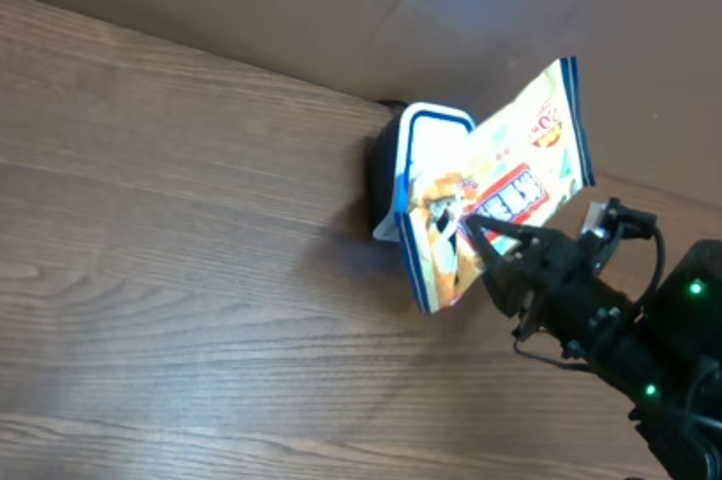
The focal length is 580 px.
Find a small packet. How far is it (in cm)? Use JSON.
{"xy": [516, 172], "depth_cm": 48.7}
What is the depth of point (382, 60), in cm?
58.8
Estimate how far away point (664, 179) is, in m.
0.766
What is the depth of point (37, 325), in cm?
47.4
